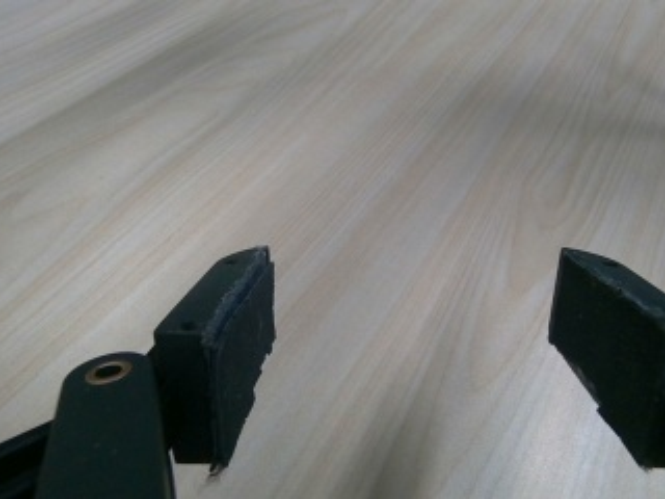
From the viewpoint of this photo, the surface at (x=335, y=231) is 18.5 cm away.
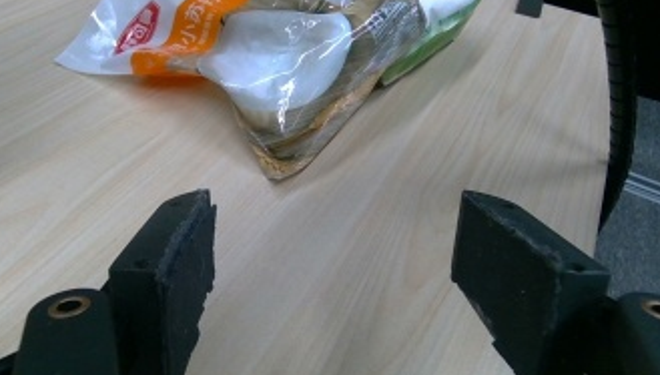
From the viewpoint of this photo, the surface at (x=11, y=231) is 18.9 cm away.
